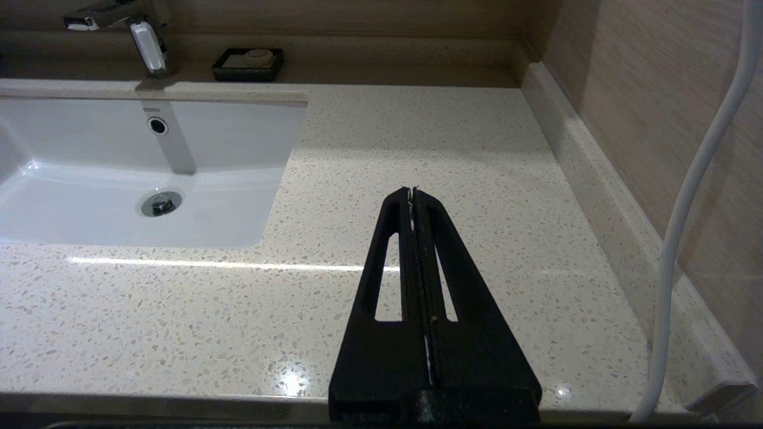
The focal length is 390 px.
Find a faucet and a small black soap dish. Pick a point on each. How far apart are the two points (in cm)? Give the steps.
Faucet: pixel (146, 37), depth: about 52.1 cm
Small black soap dish: pixel (245, 64), depth: about 56.0 cm
Gap in the image plane: about 12.4 cm
Depth gap = 56.0 - 52.1 = 3.9 cm
Straight-line distance = sqrt(gap in the image plane^2 + depth gap^2) = sqrt(12.4^2 + 3.9^2) = 13.0 cm
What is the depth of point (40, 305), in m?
0.275
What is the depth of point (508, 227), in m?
0.330
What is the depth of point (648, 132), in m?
0.282
